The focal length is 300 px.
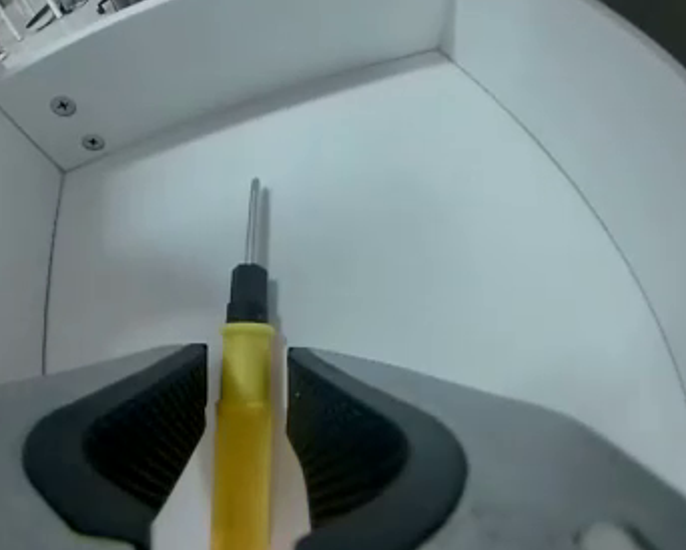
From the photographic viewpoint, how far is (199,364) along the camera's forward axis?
10.2 cm

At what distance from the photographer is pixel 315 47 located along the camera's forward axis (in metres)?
0.150

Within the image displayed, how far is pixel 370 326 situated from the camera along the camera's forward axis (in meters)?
0.134

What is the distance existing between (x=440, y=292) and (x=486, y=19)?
0.153m

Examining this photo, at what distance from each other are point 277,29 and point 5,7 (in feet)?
13.512

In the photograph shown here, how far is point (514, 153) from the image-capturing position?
0.160 metres

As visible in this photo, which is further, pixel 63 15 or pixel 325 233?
pixel 63 15

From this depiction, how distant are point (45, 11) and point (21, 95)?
371.9cm

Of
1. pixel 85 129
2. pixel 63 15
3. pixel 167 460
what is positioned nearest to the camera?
pixel 167 460

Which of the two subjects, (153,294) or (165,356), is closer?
(165,356)

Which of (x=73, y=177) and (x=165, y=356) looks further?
(x=73, y=177)

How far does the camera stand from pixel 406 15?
15.4cm

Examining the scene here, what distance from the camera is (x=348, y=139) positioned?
0.520 feet

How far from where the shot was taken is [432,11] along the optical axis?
15.7cm

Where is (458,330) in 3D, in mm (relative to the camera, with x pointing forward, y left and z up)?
(136, -49, -24)

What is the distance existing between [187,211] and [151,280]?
1.61 inches

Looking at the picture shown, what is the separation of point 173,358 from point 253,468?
0.184 feet

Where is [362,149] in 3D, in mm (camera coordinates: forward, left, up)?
(157, -13, 66)

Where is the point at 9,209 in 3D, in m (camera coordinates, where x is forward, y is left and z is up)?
(0.095, 0.173, 0.025)

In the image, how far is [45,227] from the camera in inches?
4.86

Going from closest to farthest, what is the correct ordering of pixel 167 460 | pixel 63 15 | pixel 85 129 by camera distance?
pixel 167 460, pixel 85 129, pixel 63 15

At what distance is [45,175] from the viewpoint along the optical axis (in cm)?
12.3

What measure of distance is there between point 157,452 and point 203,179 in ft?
0.429
